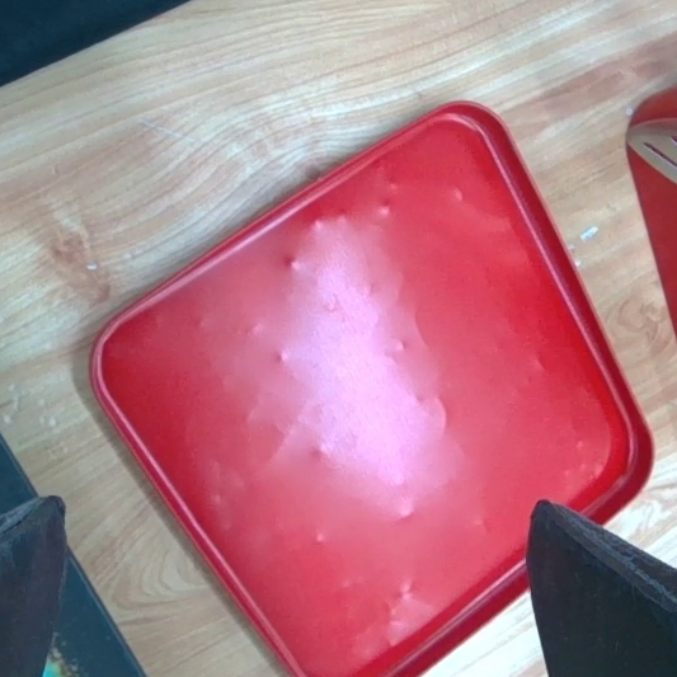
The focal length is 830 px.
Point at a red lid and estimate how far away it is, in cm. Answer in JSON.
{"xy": [358, 381], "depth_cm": 32.1}
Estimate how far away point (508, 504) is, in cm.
35.2
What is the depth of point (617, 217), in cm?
35.2
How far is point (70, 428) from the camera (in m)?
0.288
